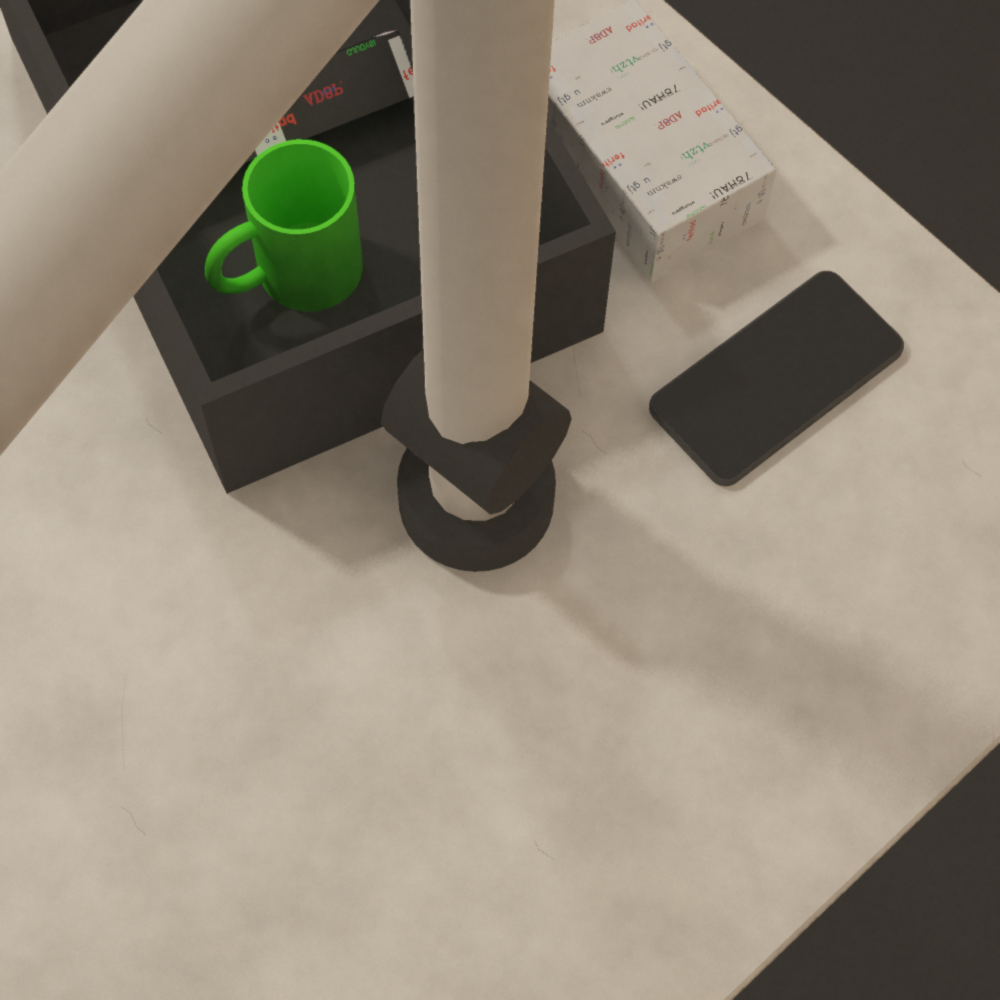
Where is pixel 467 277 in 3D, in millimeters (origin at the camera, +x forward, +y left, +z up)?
(879, 15, 102)

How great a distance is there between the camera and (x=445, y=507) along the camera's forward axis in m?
1.128

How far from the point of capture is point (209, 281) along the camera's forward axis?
3.854 feet

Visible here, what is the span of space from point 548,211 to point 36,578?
38.4 cm

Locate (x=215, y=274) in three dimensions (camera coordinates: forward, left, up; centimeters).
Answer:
(116.7, 17.3, 13.7)

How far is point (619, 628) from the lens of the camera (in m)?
1.141

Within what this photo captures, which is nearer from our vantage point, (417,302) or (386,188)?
(417,302)

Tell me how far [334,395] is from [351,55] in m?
0.252

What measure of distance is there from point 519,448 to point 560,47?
342mm

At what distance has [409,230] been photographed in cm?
124.9

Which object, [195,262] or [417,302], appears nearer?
[417,302]

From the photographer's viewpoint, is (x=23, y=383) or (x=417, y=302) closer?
(x=23, y=383)

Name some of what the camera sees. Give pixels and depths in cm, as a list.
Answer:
- phone (775, 377): 120.2 cm

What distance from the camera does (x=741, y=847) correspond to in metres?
1.088

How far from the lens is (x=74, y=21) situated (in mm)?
1310

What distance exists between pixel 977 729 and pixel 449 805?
31.1cm

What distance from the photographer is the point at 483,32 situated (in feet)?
2.355

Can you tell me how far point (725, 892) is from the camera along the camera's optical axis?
107.8 centimetres
